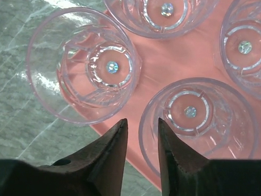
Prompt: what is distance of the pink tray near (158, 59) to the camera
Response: Roughly 22.8cm from the viewpoint.

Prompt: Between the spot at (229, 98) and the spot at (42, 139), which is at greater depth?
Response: That would be the spot at (42, 139).

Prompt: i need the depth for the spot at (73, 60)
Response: Depth: 24.4cm.

